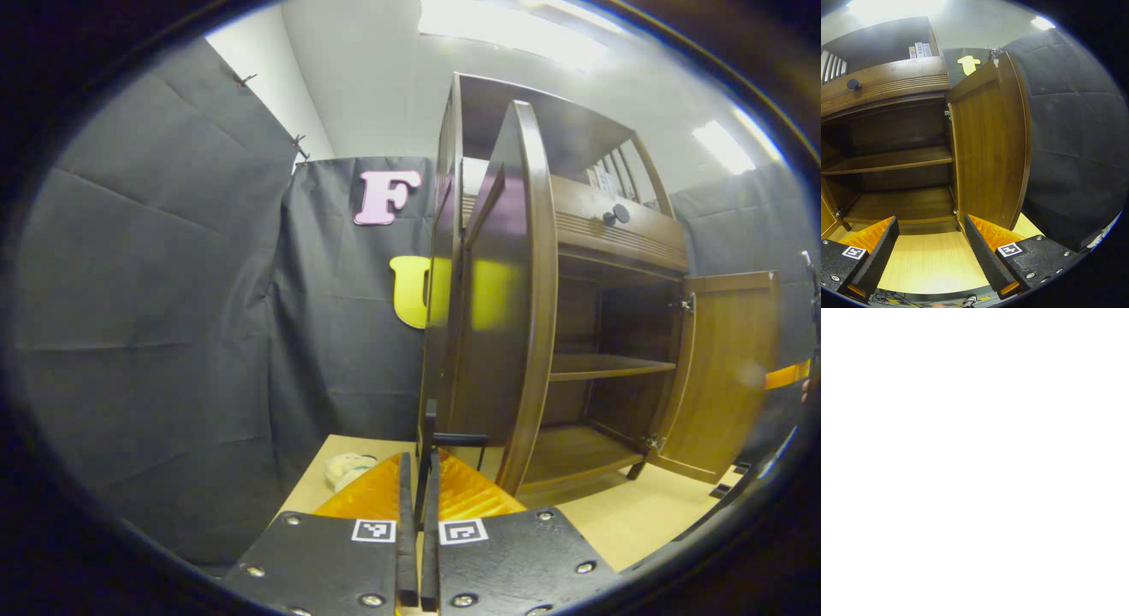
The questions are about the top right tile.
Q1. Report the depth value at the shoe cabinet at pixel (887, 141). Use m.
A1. 0.573 m

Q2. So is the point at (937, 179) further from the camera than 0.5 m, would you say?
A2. yes

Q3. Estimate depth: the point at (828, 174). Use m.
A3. 0.270 m

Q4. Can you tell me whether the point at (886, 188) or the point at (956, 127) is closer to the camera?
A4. the point at (956, 127)

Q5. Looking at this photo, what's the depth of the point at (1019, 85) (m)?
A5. 0.132 m

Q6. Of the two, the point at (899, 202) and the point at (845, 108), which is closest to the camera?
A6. the point at (845, 108)

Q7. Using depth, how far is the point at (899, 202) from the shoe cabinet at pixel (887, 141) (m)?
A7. 0.347 m

